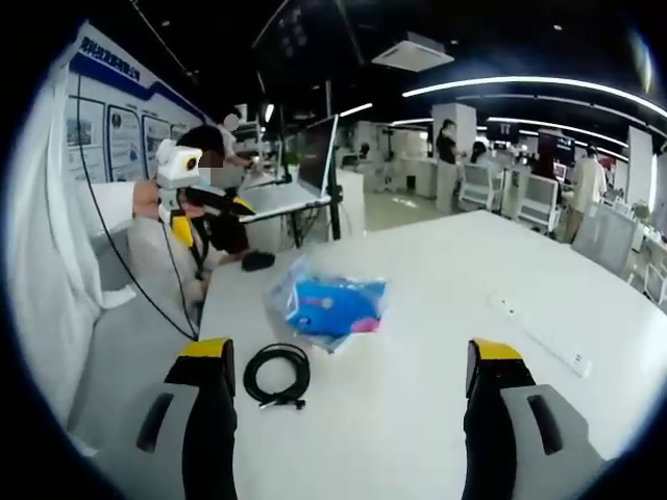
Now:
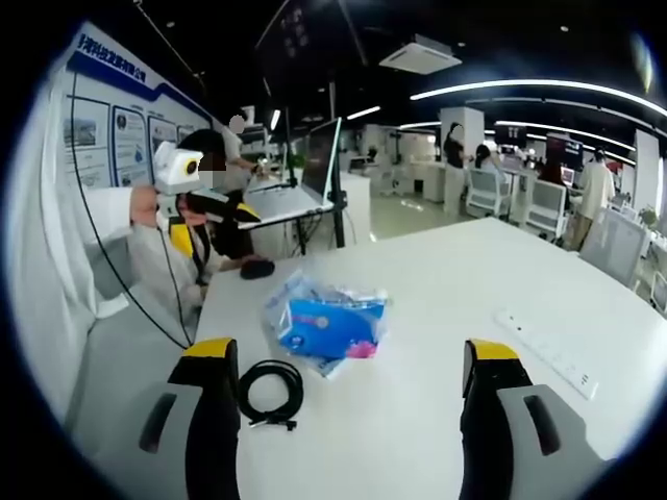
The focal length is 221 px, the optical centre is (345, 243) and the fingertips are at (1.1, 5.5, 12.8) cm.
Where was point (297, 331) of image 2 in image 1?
[303, 312]
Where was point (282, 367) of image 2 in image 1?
[288, 349]
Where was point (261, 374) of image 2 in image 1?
[267, 358]
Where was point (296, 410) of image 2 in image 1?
[304, 390]
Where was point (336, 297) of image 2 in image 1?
[337, 282]
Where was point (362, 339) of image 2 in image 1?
[365, 315]
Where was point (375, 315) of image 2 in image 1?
[377, 293]
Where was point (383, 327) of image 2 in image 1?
[386, 303]
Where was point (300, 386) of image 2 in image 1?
[307, 367]
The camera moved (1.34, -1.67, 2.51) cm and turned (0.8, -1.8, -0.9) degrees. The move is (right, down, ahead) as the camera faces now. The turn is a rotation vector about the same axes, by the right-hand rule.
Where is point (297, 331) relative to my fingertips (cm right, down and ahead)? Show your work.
Match in image 1: (303, 312)
Lens distortion: too large to triangulate
Depth by eye ~ 27.0 cm
Right of the camera ~ -6.3 cm
Down from the camera ~ 11.7 cm
From the fingertips = (right, down, depth) - fingertips = (-6.3, 11.7, 27.0) - (1.1, 5.5, 12.8) = (-7.4, 6.2, 14.2) cm
Between the fingers? no
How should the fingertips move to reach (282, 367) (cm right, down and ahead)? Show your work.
Match in image 1: (288, 349)
Lens distortion: too large to triangulate
Depth by eye ~ 29.3 cm
Right of the camera ~ -9.7 cm
Down from the camera ~ 19.2 cm
From the fingertips = (right, down, depth) - fingertips = (-9.7, 19.2, 29.3) - (1.1, 5.5, 12.8) = (-10.8, 13.7, 16.5) cm
Between the fingers? no
